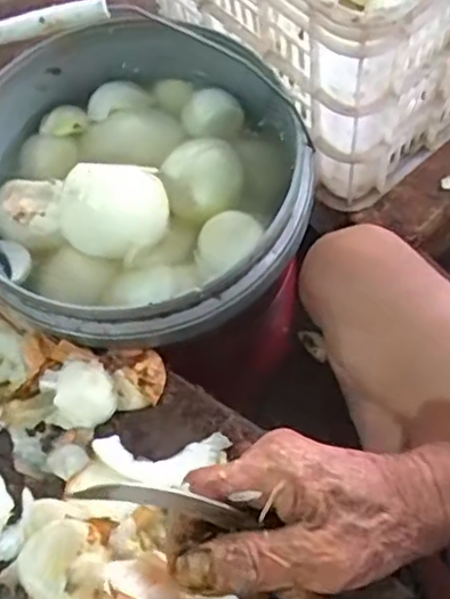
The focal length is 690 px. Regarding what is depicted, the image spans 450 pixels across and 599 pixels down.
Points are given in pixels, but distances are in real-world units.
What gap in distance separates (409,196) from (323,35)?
0.863ft

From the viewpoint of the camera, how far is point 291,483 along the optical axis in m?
0.32

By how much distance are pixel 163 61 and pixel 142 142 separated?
0.264 feet

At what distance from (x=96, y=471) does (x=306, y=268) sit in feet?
0.76

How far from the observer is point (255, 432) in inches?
21.37

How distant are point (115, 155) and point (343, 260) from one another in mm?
269

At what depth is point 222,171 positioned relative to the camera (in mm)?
630

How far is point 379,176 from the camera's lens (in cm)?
73.8

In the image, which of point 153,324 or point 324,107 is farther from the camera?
point 324,107

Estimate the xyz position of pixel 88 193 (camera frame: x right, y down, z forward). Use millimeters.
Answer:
(-110, -87, 574)

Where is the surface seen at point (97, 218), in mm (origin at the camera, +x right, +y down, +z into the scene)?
(-104, -67, 583)

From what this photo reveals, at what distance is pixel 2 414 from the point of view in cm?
56.3

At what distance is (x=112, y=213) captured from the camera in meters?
0.58

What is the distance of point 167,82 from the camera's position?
2.270 feet

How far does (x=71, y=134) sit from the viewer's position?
0.68 meters

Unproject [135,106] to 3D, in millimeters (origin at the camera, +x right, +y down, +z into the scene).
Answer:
(-86, -190, 689)

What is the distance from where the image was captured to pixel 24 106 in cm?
66.1

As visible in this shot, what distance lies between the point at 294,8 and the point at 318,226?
1.134 feet

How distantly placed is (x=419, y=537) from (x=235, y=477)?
8.9 centimetres
